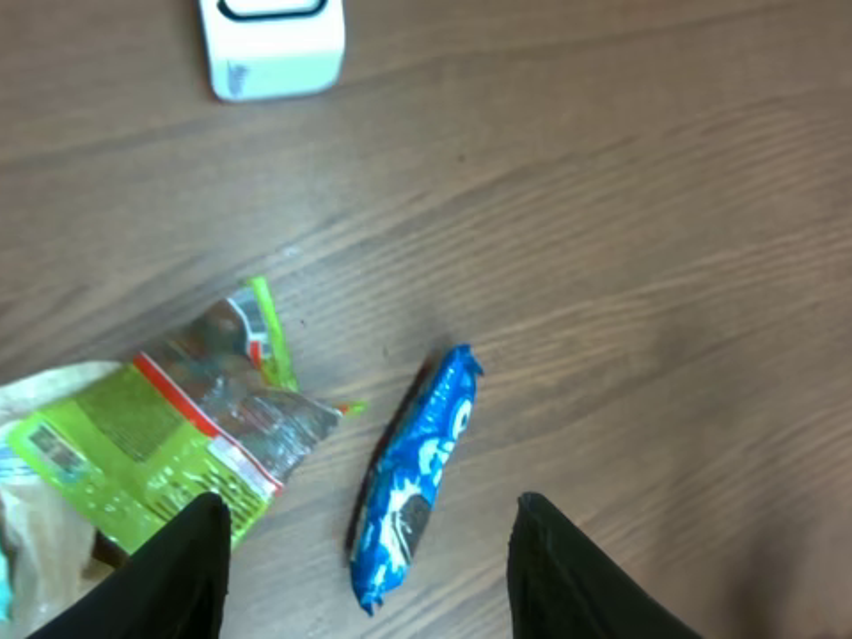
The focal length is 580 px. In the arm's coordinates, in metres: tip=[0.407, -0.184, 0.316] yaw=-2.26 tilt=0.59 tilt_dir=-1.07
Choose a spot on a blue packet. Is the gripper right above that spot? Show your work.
Blue packet: at (405, 476)
Where the gripper would land: (255, 411)
Gap right in the image ≈ 0.102 m
Gap up in the image ≈ -0.045 m
Image right, in the arm's axes = (cos(yaw), sin(yaw)) = (cos(-2.26), sin(-2.26)) = (-0.636, -0.772)
Image up, in the arm's axes = (-sin(yaw), cos(yaw)) = (0.772, -0.636)
Move = gap right * image right + gap up * image up = 0.102 * (-0.636, -0.772) + (-0.045) * (0.772, -0.636) = (-0.100, -0.050) m
Goal = tip + move = (0.407, -0.184) + (-0.100, -0.050) = (0.307, -0.234) m
Length of the move = sqrt((-0.100)^2 + (-0.050)^2) = 0.112 m
Lined up (within 0.02 m)? 0.112 >= 0.02, so no
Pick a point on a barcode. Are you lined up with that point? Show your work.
Barcode: at (54, 449)
Where the gripper would land: (255, 411)
Gap right in the image ≈ -0.114 m
Gap up in the image ≈ -0.022 m
Image right, in the arm's axes = (cos(yaw), sin(yaw)) = (cos(-2.26), sin(-2.26)) = (-0.636, -0.772)
Image up, in the arm's axes = (-sin(yaw), cos(yaw)) = (0.772, -0.636)
Move = gap right * image right + gap up * image up = -0.114 * (-0.636, -0.772) + (-0.022) * (0.772, -0.636) = (0.056, 0.102) m
Goal = tip + move = (0.407, -0.184) + (0.056, 0.102) = (0.463, -0.082) m
Length of the move = sqrt(0.056^2 + 0.102^2) = 0.116 m
Lined up (within 0.02 m)? 0.116 >= 0.02, so no
